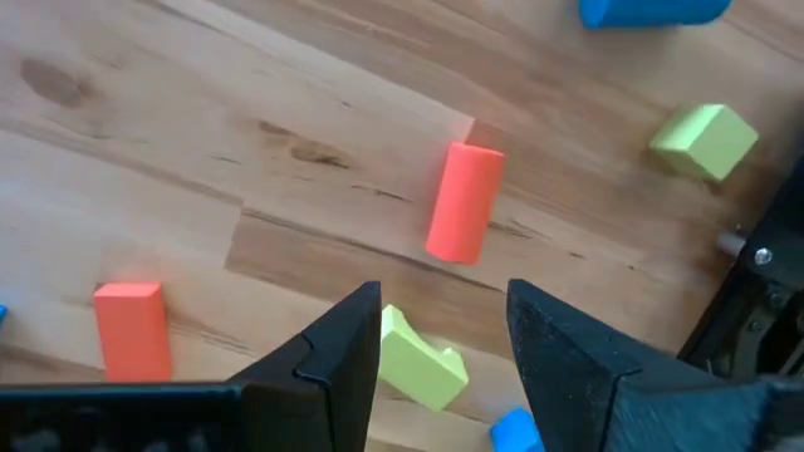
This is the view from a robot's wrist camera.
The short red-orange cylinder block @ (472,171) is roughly 29mm across.
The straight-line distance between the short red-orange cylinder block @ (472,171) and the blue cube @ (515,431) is 184mm.
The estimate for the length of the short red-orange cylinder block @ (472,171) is 61mm.
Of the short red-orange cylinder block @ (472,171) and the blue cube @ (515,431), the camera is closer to the short red-orange cylinder block.
